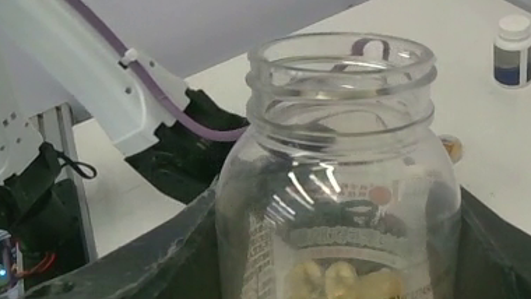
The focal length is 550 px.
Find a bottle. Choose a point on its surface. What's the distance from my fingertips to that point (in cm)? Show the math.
Where the fingertips would meet: at (339, 185), depth ≈ 14.9 cm
Bottle: at (337, 204), depth ≈ 9.3 cm
Ahead = object depth - fingertip depth = 9.3 - 14.9 = -5.6 cm
Right of the fingertips ≈ 0.0 cm
Down from the fingertips ≈ -0.3 cm
Distance = √(ahead² + right² + down²) = √((-5.6)² + 0.0² + (-0.3)²) = 5.6 cm
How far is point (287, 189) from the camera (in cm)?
9.5
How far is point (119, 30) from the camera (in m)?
0.877
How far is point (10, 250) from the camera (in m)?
0.659
